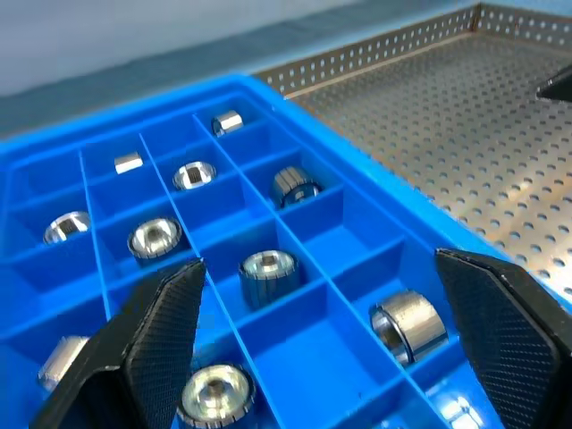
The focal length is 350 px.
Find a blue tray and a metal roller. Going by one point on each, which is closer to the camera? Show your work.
Blue tray: at (364, 239), depth ≈ 22.5 cm
Metal roller: at (269, 274), depth ≈ 18.3 cm
Comparison: 18.3 < 22.5
Closer: metal roller
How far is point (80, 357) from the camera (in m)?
0.061
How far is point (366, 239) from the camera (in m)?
0.221
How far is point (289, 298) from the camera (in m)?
0.167
